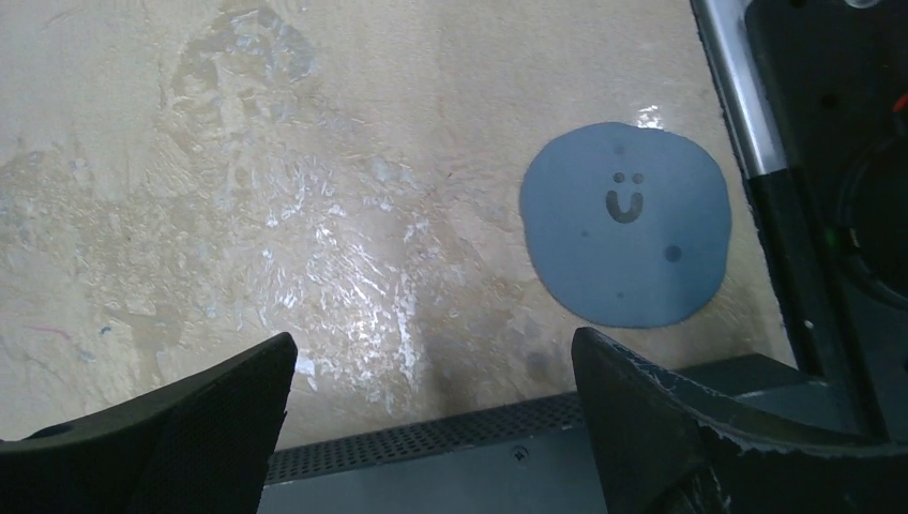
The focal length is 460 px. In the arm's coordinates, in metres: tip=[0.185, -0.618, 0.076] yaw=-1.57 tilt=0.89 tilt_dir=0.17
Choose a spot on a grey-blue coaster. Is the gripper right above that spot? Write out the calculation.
Grey-blue coaster: pixel (626, 223)
Spot straight below the gripper: (467, 323)
Offset right in the image ≈ 0.067 m
Offset up in the image ≈ 0.043 m
Image right, in the arm's axes = (cos(yaw), sin(yaw)) = (cos(-1.57), sin(-1.57)) = (0.001, -1.000)
Image up, in the arm's axes = (-sin(yaw), cos(yaw)) = (1.000, 0.001)
Move = offset right × image right + offset up × image up = 0.067 × (0.001, -1.000) + 0.043 × (1.000, 0.001) = (0.043, -0.067) m
Goal = tip + move = (0.185, -0.618) + (0.043, -0.067) = (0.228, -0.685) m
Length of the move = √(0.043² + (-0.067)²) = 0.080 m
Lined up (within 0.02 m)? 0.080 ≥ 0.02, so no
